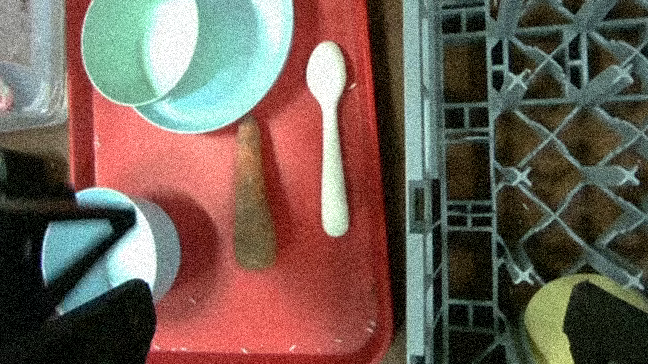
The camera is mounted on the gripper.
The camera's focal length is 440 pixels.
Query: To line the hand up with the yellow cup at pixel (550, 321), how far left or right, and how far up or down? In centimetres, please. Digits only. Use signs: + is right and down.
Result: 11.1, 12.9
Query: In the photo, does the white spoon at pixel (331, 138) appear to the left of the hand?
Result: yep
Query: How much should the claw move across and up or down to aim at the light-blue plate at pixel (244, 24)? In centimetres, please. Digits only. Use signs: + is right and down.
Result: -10.4, -0.8
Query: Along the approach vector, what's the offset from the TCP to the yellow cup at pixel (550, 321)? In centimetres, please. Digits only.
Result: 11.6
